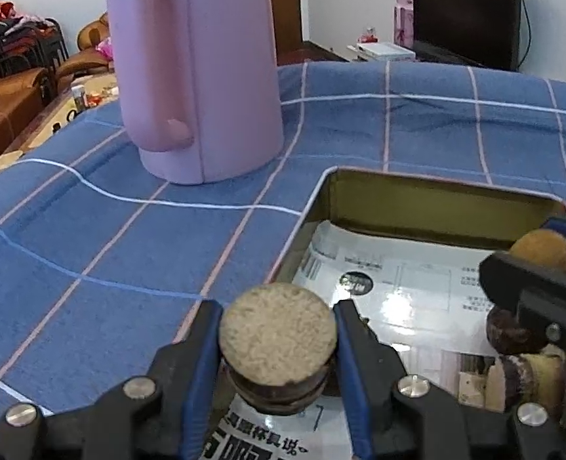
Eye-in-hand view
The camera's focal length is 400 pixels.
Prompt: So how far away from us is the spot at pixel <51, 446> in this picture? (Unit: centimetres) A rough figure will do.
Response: 6 centimetres.

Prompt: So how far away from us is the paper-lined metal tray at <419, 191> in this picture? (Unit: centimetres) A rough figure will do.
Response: 23 centimetres.

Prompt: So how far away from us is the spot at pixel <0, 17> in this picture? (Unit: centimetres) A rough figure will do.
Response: 270 centimetres.

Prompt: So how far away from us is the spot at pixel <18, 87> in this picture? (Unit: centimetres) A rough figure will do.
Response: 251 centimetres.

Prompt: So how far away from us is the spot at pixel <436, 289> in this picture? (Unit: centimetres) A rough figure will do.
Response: 21 centimetres.

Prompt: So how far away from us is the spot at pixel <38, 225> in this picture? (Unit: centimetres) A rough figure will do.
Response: 26 centimetres.

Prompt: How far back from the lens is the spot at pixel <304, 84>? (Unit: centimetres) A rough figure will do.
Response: 40 centimetres.

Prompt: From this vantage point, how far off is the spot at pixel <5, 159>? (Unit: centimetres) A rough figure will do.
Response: 128 centimetres.

